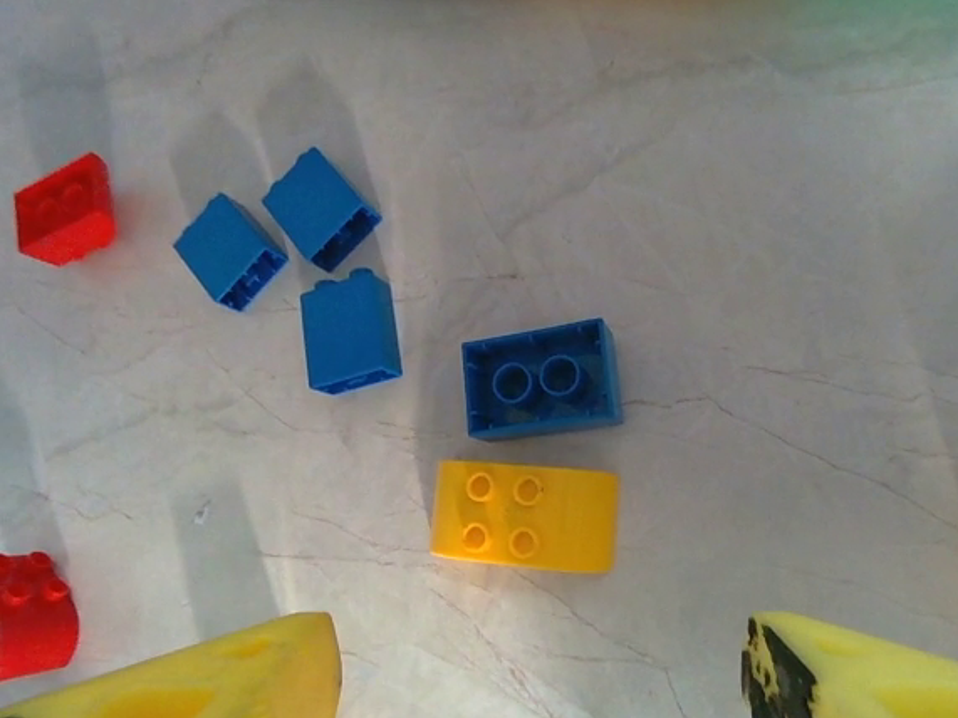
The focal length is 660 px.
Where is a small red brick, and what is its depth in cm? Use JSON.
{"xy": [64, 208], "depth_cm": 29.3}
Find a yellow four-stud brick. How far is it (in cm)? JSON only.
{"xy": [524, 514], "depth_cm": 20.7}
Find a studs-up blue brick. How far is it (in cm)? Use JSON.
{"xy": [542, 376], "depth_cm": 21.1}
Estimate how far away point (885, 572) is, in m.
0.191
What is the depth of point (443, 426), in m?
0.242
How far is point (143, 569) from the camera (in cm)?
27.3
